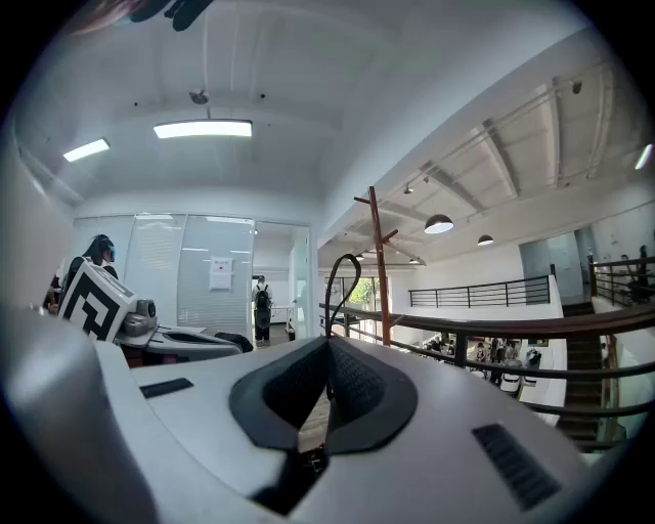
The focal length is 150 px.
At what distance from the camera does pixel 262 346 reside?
3.240 meters

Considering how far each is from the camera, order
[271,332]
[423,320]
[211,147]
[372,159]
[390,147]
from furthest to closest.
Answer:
[271,332], [211,147], [372,159], [390,147], [423,320]

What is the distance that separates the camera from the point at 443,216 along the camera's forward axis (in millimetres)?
2178

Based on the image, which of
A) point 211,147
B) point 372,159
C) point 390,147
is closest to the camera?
point 390,147

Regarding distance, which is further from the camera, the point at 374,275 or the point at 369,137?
the point at 374,275

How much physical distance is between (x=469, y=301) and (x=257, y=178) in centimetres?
727.9

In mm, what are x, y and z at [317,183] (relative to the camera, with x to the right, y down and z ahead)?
(-219, -1543, 2917)

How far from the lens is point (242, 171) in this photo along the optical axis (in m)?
2.397

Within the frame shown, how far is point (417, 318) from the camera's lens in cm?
97.3

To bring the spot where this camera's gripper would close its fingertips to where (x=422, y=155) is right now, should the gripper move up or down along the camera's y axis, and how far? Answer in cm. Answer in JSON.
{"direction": "up", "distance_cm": 87.1}

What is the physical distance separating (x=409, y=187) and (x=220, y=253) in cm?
341.8

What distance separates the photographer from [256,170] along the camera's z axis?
2.503m

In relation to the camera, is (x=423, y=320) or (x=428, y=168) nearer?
(x=423, y=320)

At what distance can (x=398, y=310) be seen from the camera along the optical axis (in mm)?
6635

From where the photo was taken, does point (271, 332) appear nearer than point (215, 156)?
No

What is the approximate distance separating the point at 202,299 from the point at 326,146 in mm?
3204

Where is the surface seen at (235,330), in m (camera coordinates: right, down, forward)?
(-1.398, 1.053, 2.010)

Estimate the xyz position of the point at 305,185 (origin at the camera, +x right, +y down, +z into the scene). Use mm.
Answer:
(-449, -1449, 2810)

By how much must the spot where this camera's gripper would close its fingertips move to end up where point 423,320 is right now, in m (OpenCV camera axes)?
(0.651, 0.360, 0.812)

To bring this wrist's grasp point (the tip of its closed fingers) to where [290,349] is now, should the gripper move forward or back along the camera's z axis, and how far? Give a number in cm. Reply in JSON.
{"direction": "back", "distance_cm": 1.9}

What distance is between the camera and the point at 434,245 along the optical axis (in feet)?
17.929

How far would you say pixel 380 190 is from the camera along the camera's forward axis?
1452mm

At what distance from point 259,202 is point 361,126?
1957mm

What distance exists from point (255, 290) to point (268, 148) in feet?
10.575

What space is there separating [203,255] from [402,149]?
110.75 inches

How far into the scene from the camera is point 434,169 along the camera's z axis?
2.662 m

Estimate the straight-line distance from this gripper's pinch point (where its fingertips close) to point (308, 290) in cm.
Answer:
247.3
